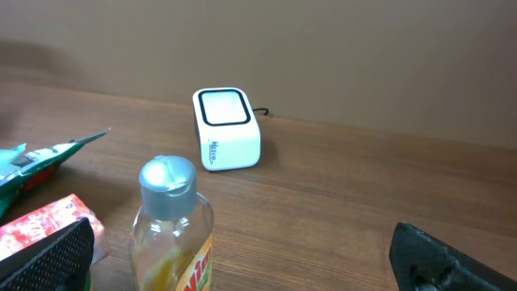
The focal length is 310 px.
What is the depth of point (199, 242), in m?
0.18
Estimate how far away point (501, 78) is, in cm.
51.4
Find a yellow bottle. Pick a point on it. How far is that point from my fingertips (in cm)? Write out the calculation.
Where the fingertips would meet: pixel (241, 237), depth ~ 9.5 cm
Yellow bottle: pixel (170, 242), depth ~ 17.4 cm
Ahead = object depth - fingertip depth = 17.4 - 9.5 = 7.9 cm
Right of the fingertips ~ -4.0 cm
Down from the fingertips ~ 3.2 cm
Total distance = sqrt(ahead**2 + right**2 + down**2) = sqrt(7.9**2 + (-4.0)**2 + 3.2**2) = 9.4 cm
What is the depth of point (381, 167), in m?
0.49
